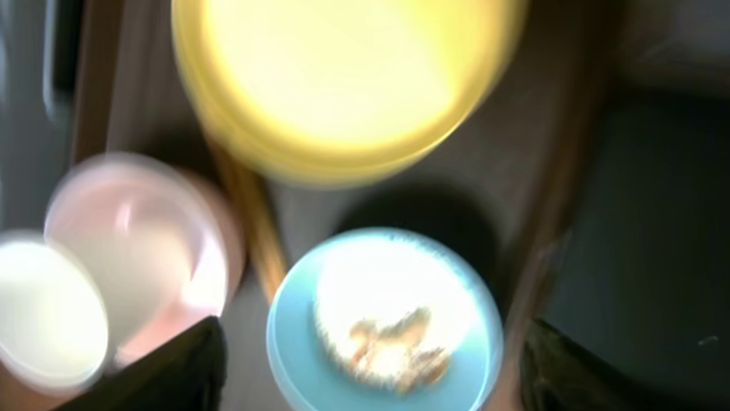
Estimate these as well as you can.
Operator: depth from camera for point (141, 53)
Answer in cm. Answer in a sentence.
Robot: From the viewpoint of this photo, point (141, 53) is 25.9 cm away.
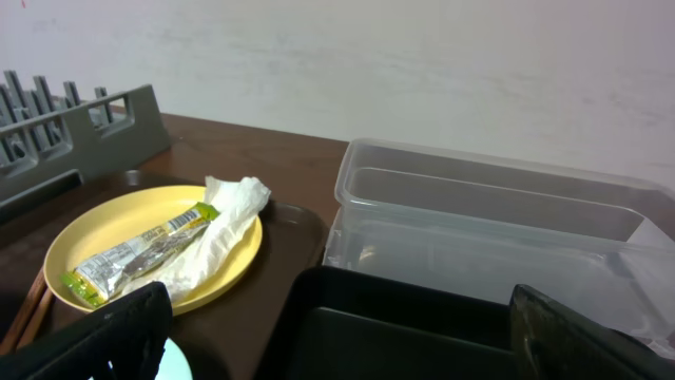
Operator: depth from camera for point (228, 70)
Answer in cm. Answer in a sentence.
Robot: From the viewpoint of this photo, point (228, 70) is 60.2 cm away.
